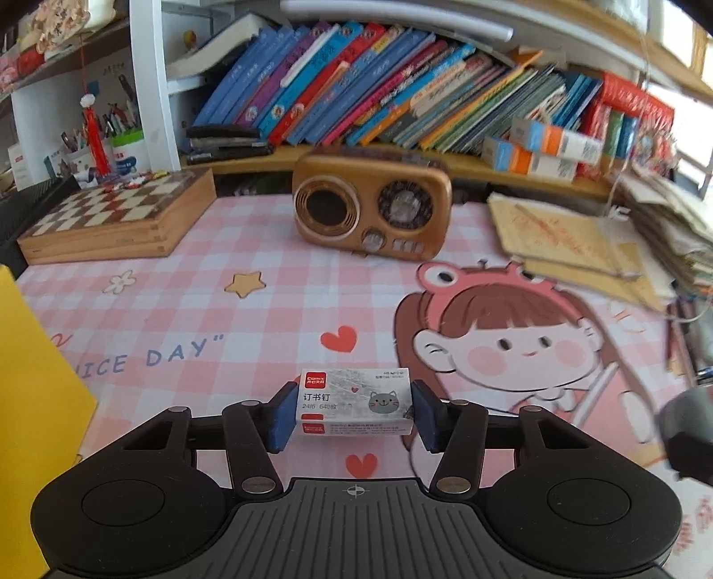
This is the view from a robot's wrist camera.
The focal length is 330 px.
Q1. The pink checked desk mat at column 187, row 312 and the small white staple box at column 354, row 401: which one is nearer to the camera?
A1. small white staple box

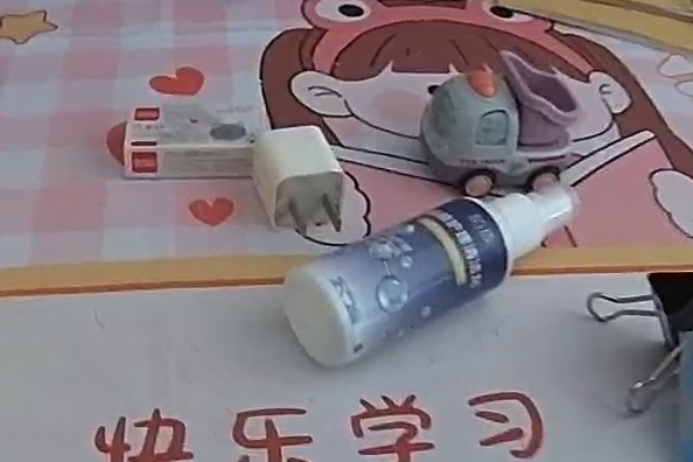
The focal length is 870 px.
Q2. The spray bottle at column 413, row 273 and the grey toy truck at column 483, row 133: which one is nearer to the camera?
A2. spray bottle

